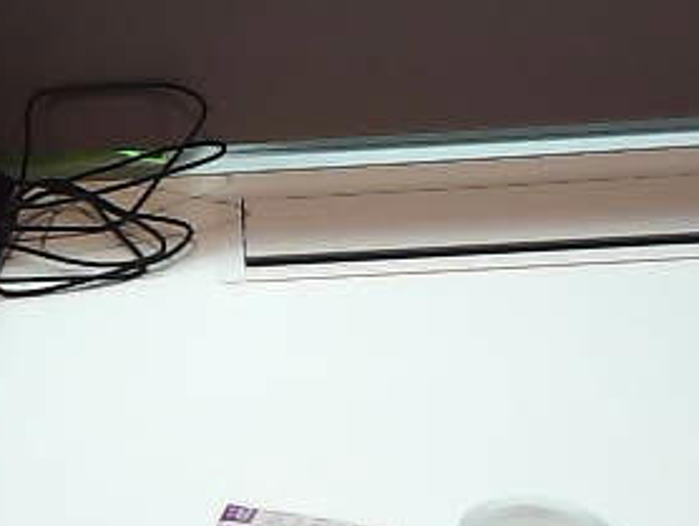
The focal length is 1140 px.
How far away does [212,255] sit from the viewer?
58.6 centimetres

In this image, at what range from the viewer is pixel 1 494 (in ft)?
1.31

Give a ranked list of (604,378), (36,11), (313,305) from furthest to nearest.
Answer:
(36,11) > (313,305) > (604,378)

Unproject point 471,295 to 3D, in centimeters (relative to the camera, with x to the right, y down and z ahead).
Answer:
(5.6, 1.5, 54.1)

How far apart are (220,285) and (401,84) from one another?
0.19m

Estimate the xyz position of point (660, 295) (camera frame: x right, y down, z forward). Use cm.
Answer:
(14.0, 1.5, 53.9)

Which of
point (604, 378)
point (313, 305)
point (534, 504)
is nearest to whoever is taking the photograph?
point (534, 504)

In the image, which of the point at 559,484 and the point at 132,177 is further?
the point at 132,177

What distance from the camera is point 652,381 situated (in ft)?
1.55

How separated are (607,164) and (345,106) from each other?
157mm

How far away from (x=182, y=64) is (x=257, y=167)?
82 millimetres

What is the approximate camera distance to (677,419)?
0.45 m

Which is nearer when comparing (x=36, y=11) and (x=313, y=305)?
(x=313, y=305)

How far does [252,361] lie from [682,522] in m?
0.18

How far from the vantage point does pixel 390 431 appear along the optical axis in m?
0.44

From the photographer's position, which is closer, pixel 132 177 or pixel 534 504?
pixel 534 504

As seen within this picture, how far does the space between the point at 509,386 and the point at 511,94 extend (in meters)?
0.26

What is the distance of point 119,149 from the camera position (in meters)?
0.67

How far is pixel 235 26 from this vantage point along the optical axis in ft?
2.11

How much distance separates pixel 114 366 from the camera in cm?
48.3

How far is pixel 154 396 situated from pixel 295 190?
23.1cm

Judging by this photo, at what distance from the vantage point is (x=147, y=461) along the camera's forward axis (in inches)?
16.53

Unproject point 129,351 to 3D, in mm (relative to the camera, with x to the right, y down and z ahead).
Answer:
(-97, 39, 494)
